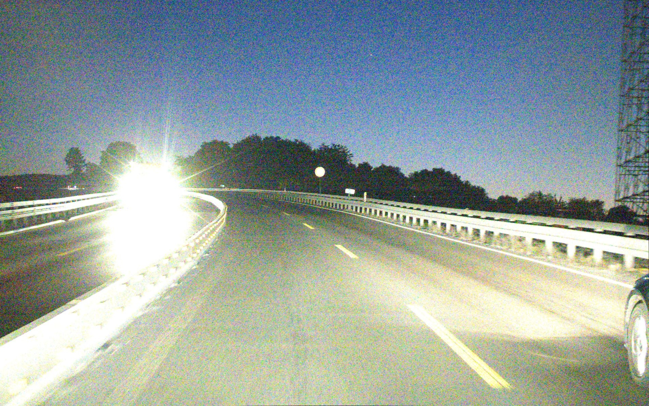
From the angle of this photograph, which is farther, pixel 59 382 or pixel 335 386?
pixel 335 386

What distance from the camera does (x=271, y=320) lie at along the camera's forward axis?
13.1 m

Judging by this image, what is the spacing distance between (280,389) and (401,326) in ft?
14.0

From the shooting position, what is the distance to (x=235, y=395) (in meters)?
8.53

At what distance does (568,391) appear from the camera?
8828 mm

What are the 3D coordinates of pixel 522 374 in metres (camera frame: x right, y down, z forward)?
(1.66, 1.44, 9.59)

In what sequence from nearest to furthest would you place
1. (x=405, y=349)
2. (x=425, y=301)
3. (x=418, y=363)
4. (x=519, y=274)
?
(x=418, y=363), (x=405, y=349), (x=425, y=301), (x=519, y=274)

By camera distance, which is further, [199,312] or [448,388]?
[199,312]

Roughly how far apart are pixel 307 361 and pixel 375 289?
283 inches

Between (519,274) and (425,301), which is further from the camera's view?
(519,274)

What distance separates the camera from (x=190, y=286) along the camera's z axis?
17478 millimetres

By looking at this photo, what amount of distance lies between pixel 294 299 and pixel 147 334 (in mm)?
3827

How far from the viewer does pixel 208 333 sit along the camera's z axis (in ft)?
39.2

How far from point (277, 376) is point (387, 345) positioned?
208cm

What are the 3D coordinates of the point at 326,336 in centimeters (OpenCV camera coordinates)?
(4, 139, 1176)

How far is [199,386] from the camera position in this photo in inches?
347

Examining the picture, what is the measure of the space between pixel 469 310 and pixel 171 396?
265 inches

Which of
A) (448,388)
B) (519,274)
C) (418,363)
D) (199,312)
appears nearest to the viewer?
(448,388)

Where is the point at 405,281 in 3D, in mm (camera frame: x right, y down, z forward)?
(1355, 1325, 18796)

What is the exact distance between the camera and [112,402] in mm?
8171

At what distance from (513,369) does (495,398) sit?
1453 millimetres

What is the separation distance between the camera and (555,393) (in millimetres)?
8719

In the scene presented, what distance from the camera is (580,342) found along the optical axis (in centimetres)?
1160
